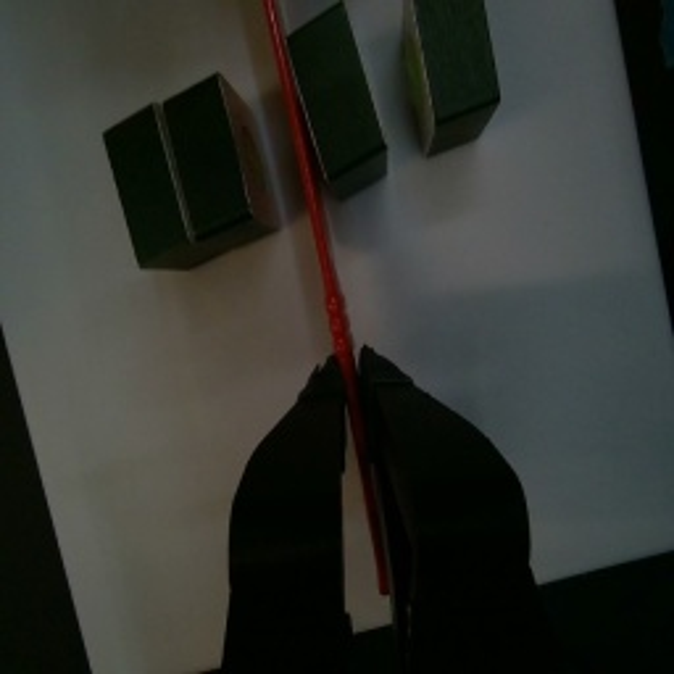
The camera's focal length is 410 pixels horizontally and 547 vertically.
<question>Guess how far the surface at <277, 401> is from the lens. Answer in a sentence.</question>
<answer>From the lens, the surface at <277, 401> is about 0.174 metres away.</answer>
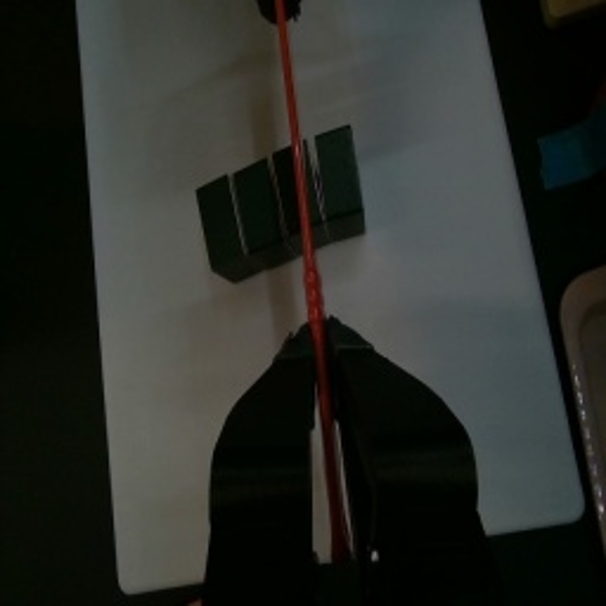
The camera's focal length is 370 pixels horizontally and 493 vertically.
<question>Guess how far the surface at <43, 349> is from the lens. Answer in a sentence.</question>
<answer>From the lens, the surface at <43, 349> is about 0.258 metres away.</answer>
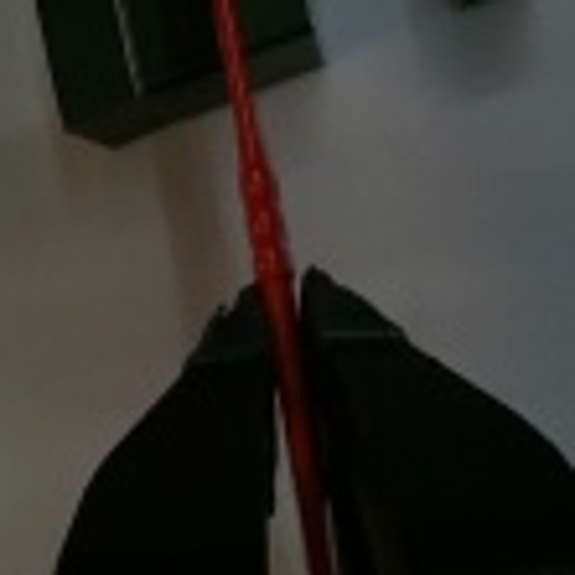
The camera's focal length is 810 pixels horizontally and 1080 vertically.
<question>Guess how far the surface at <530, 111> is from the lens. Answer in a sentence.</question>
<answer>From the lens, the surface at <530, 111> is about 0.218 metres away.</answer>
